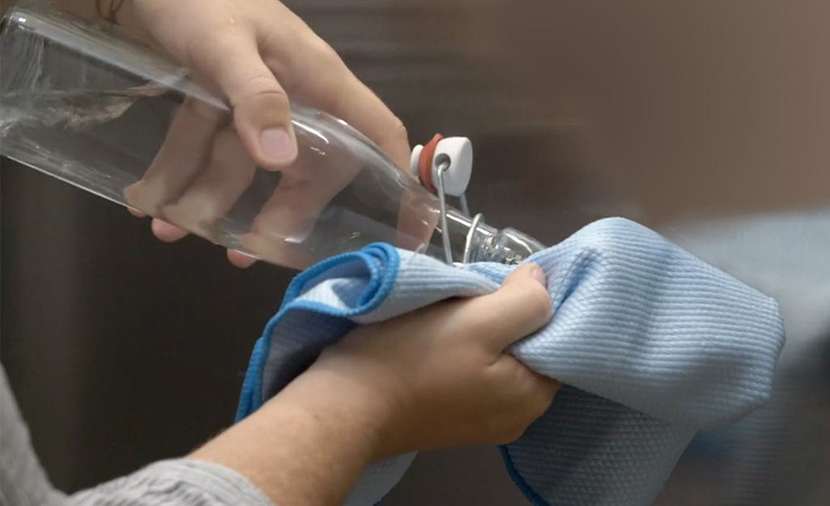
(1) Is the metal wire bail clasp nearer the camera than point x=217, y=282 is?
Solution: yes
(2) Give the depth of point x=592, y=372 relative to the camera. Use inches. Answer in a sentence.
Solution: Its depth is about 17.0 in.
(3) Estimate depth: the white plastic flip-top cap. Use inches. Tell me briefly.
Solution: 21.5 in.
